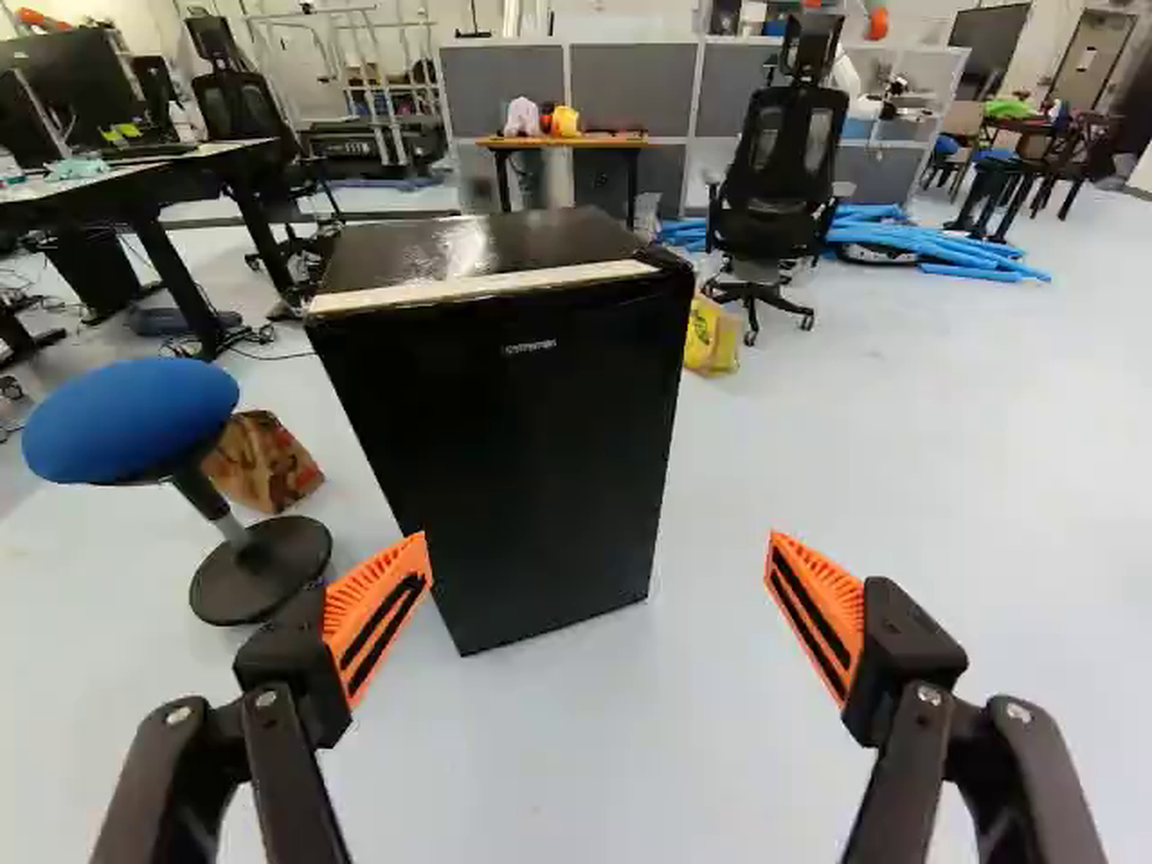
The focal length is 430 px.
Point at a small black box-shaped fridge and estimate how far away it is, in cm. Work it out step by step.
Pixel: (513, 423)
Edge pixels: (360, 445), (675, 412)
Span in pixels = sqrt((675 - 360)^2 + (445 - 412)^2) = 317 px
Real span ≈ 43.9 cm
Distance from the camera = focal length * real span / span in pixels = 430 * 43.9 / 317 = 59.5 cm
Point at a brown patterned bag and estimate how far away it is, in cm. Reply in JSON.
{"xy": [263, 461], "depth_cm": 115.3}
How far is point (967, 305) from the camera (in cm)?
231.9
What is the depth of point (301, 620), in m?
0.121
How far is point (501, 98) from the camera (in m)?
2.665
